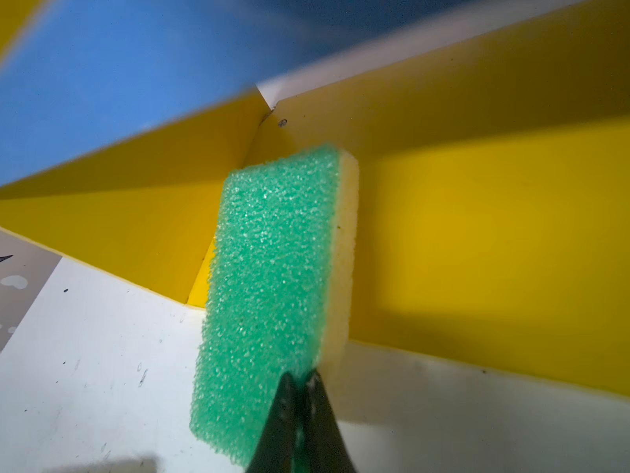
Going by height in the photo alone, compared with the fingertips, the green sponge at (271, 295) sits higher.
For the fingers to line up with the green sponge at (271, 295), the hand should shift 0.01 m left.
